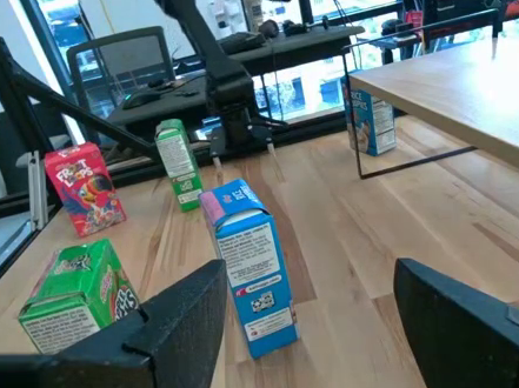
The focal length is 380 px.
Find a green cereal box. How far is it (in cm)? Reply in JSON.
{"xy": [175, 154], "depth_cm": 54.1}
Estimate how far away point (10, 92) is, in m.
0.65
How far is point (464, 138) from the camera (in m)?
0.25
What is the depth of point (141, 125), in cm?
108.4
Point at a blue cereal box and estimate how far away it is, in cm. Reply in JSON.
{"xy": [239, 218], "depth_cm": 25.4}
